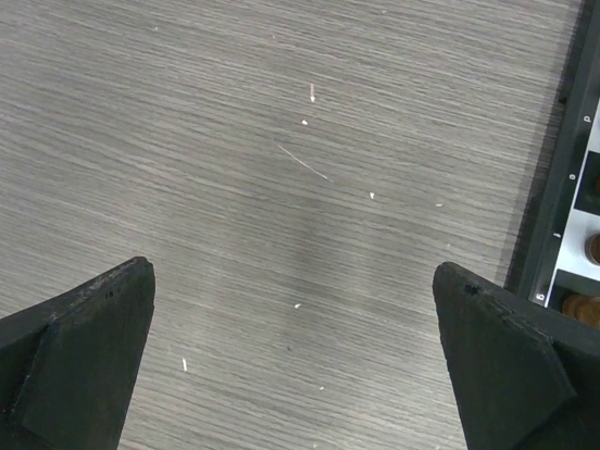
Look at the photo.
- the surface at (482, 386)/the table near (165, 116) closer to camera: the surface at (482, 386)
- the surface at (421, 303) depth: 253 millimetres
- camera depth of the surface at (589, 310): 211 millimetres
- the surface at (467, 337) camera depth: 119 millimetres
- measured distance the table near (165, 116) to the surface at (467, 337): 212 millimetres
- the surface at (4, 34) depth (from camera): 279 millimetres
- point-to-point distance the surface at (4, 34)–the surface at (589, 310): 352 millimetres
